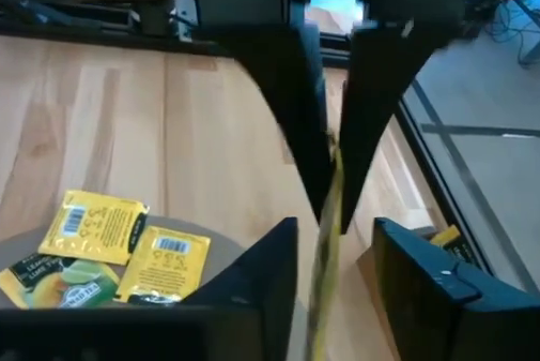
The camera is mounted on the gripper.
Relative to the jaws, the side-to-side position of the yellow tea packet located at (163, 275) is 5.7 inches to the left.
The yellow tea packet located at (163, 275) lies ahead of the gripper tips, along the gripper axis, by 6.7 inches.
